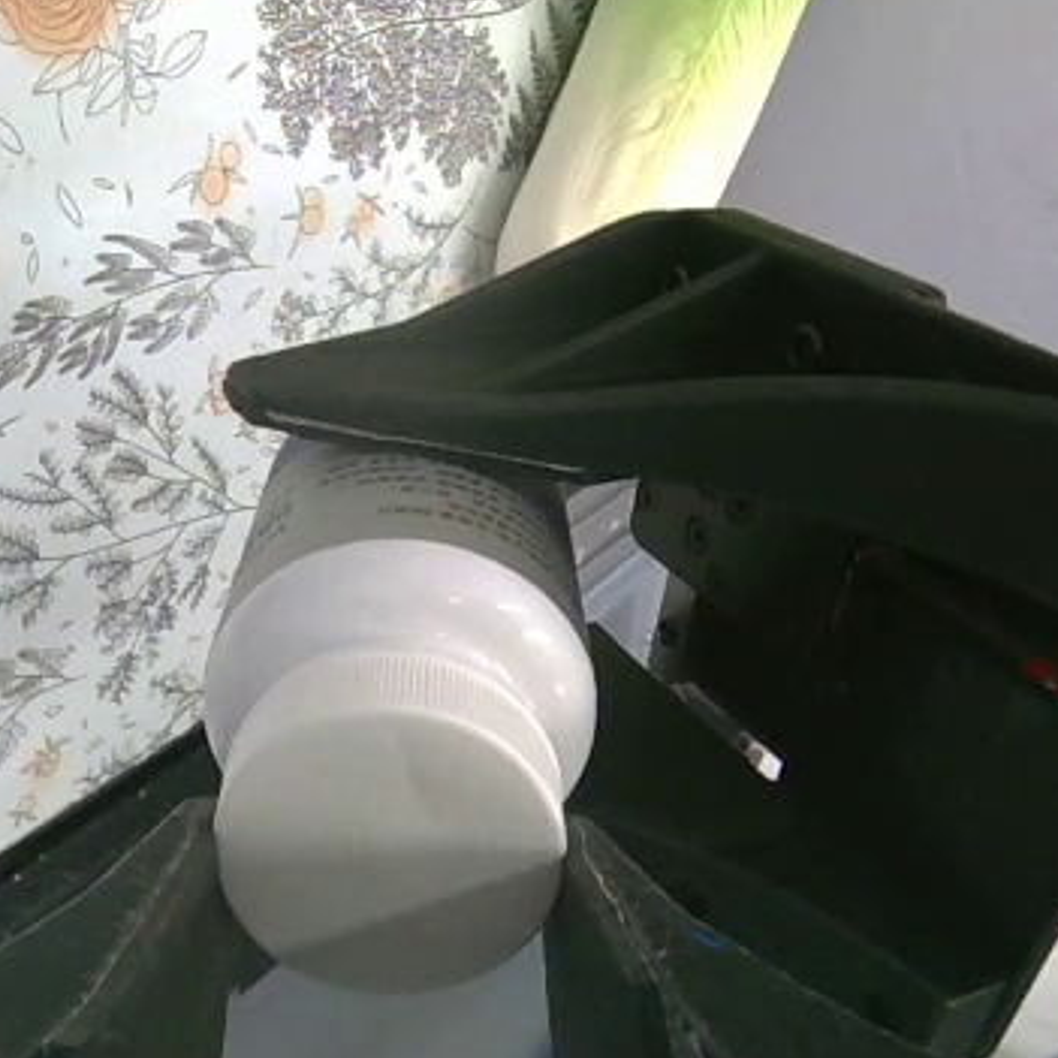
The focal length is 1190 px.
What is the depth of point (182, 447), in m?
0.374
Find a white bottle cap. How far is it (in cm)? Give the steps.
Location: (396, 794)
Opposite edges: (215, 822), (562, 822)
Apparent size = 562 - 215 = 347 px
True size ≈ 3.7 cm
Depth = focal length · true size / apparent size = 1190 · 3.7 / 347 = 12.7 cm
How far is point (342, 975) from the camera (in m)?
0.135
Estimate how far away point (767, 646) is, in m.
0.194
